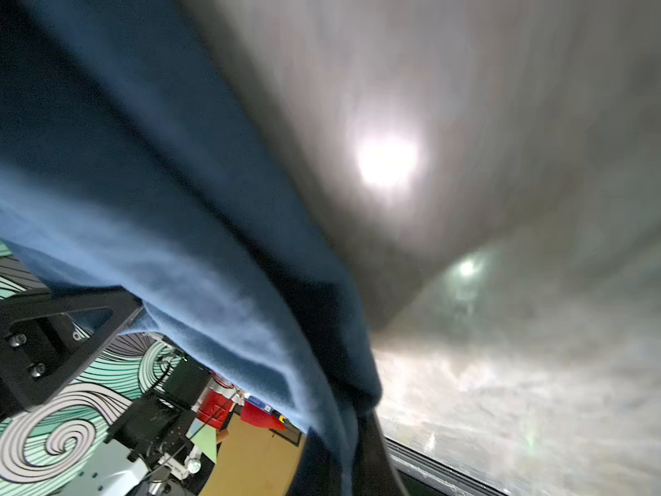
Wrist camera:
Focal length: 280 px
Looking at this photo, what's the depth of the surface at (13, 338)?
Judging by eye, the surface at (13, 338) is 16.3 cm from the camera.

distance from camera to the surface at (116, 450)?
Measured from the camera, the surface at (116, 450) is 42.1 cm away.

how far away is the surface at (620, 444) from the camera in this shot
From where the picture was taken, the surface at (620, 444) is about 7.4 cm away.

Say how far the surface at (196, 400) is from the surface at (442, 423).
A string stretched from the surface at (196, 400) to the surface at (442, 423) would measure 47.5 cm.

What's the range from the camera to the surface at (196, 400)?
The z-distance from the camera to the surface at (196, 400) is 48.7 cm.

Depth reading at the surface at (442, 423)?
The distance between the lens and the surface at (442, 423) is 14.3 cm.

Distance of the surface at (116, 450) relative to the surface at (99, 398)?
The straight-line distance between the surface at (99, 398) and the surface at (116, 450) is 30.4 cm.

